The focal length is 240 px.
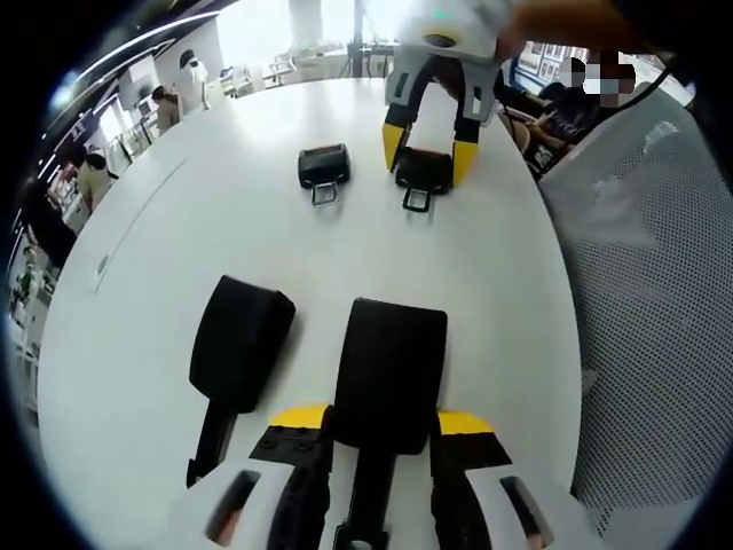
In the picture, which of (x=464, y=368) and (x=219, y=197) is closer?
(x=464, y=368)

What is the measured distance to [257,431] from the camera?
0.110 meters

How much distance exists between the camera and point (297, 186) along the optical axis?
208mm

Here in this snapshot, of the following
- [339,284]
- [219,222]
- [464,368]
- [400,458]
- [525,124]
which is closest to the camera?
[400,458]

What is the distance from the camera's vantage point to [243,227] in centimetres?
18.3

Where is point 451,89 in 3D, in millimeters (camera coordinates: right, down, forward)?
(71, -198, 168)

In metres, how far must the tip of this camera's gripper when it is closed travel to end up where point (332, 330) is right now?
0.055

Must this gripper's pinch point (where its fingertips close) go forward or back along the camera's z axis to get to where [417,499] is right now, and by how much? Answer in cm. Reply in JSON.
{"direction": "back", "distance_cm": 2.0}

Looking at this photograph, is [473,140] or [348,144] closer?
[473,140]

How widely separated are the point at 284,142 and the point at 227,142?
0.132 m

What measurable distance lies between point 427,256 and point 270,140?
0.279 meters

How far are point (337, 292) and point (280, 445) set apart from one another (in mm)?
103

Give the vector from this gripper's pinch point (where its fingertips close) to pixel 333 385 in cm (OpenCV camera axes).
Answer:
(-2.9, -0.7, 1.1)

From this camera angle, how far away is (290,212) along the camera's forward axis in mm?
190

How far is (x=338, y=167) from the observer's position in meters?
0.193

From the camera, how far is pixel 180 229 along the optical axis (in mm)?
188

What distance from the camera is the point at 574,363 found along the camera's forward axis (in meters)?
0.130

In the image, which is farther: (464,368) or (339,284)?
(339,284)

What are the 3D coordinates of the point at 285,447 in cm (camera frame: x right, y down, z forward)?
(-3.1, 5.2, 6.5)

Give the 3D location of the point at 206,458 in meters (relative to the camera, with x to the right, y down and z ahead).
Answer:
(-0.107, 0.104, 0.095)

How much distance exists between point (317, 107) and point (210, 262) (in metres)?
0.342

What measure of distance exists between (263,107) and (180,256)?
1.346 ft

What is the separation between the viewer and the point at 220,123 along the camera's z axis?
346 mm

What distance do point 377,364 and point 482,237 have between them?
5.38 inches

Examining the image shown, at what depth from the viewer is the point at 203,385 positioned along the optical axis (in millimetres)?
104

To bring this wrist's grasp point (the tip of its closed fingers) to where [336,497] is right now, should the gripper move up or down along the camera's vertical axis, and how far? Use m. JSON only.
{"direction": "down", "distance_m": 0.053}

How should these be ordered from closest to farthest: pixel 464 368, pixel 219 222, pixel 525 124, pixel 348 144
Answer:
pixel 464 368
pixel 219 222
pixel 348 144
pixel 525 124
